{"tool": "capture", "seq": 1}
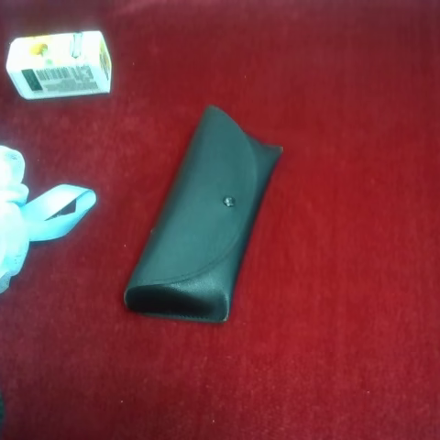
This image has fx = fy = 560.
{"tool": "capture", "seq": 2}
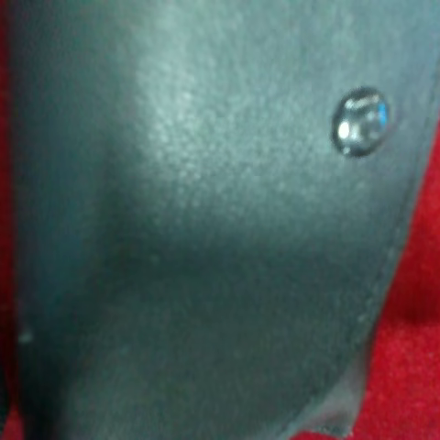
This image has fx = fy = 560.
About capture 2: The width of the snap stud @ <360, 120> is 0.4 inches.
